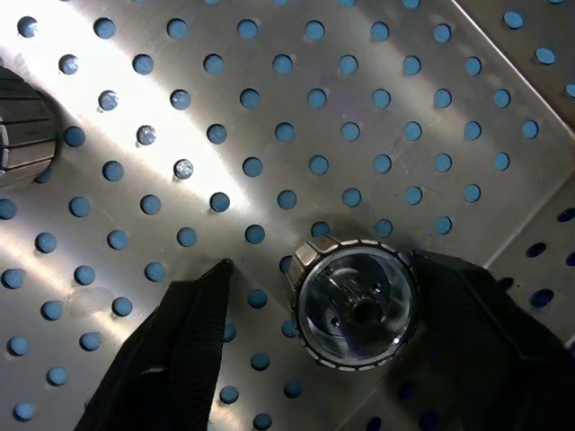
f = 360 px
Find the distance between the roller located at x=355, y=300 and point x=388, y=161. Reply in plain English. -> Close to 5.1 centimetres.
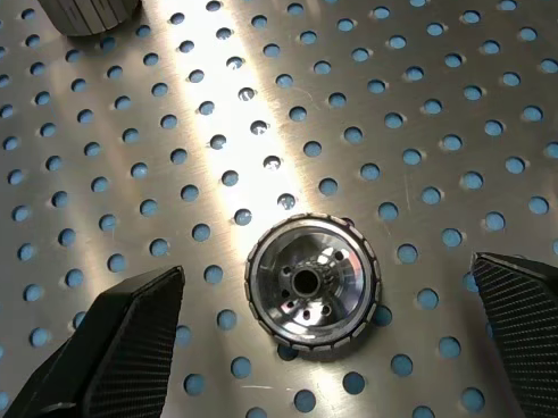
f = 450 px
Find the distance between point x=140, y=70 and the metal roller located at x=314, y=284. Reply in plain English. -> Close to 12.2 centimetres.
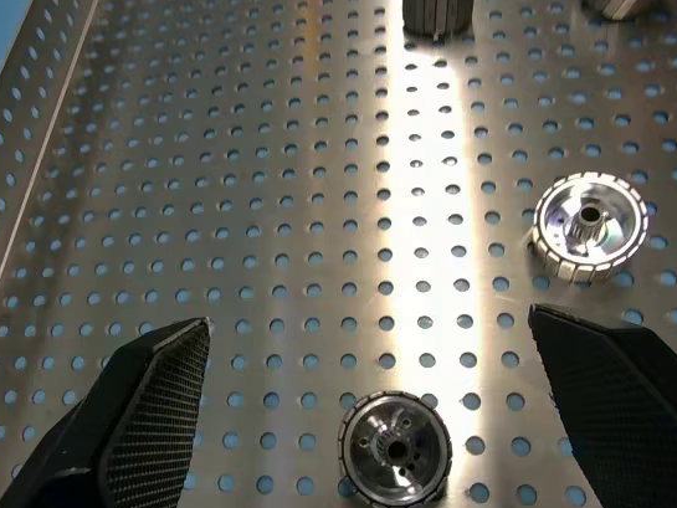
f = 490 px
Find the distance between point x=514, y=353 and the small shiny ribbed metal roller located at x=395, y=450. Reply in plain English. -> Close to 6.6 centimetres.
